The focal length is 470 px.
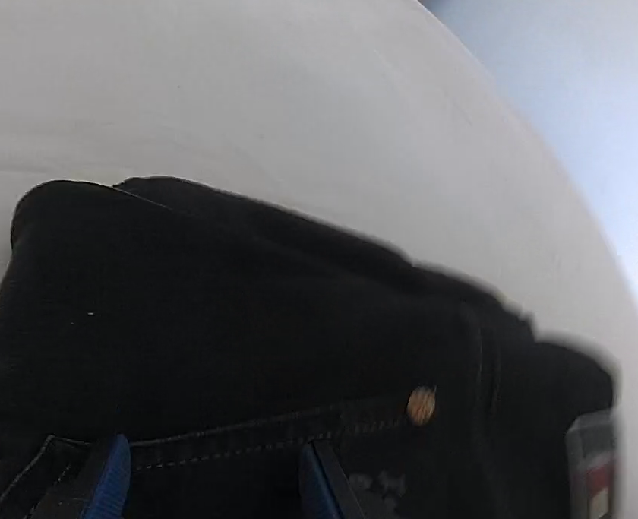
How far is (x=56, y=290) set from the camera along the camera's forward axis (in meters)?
0.12

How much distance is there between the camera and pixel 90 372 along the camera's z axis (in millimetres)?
111

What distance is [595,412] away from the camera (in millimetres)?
200

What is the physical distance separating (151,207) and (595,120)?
1.68 metres

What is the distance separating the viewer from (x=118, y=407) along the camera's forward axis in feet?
0.36

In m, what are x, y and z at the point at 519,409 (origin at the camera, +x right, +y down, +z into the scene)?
(0.088, 0.059, 0.182)

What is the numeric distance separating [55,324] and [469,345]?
144 mm

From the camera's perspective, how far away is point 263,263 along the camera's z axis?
158 millimetres

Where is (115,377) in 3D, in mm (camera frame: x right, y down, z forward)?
(-53, 30, 114)

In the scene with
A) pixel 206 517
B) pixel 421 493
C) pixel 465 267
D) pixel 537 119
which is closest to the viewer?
pixel 206 517

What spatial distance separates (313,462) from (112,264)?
3.20 inches

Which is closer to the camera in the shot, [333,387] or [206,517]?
[206,517]

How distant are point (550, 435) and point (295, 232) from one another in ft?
0.46

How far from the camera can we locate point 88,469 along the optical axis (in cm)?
8.3

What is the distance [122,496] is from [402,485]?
0.09 m

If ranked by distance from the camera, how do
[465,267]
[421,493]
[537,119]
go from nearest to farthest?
1. [421,493]
2. [465,267]
3. [537,119]

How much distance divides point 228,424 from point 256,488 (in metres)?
0.02

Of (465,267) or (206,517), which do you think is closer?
(206,517)

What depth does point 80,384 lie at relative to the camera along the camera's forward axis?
0.354 feet

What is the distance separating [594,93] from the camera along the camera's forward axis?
1.40 m

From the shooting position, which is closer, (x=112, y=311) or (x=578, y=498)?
(x=112, y=311)

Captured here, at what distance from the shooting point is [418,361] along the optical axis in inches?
6.32

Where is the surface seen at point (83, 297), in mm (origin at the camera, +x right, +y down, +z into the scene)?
(-66, 9, 122)
